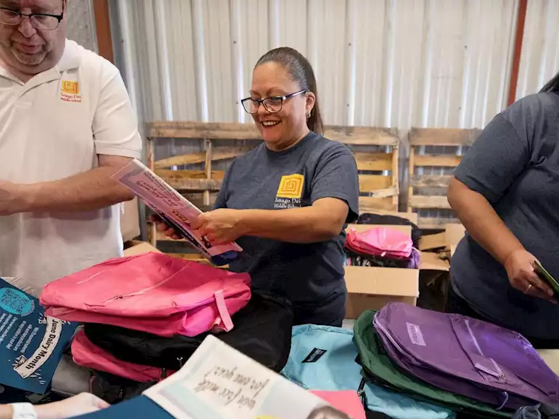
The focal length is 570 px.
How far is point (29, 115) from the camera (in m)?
1.397
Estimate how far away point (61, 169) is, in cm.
143.5
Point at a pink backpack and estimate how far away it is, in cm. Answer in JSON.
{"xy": [151, 295], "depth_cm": 107.6}
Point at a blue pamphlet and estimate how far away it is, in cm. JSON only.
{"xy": [5, 338], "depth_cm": 108.6}
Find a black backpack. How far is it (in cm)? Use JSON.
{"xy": [176, 349], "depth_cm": 100.6}
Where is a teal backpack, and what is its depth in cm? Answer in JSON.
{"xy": [345, 374], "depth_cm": 114.4}
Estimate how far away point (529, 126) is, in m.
1.260
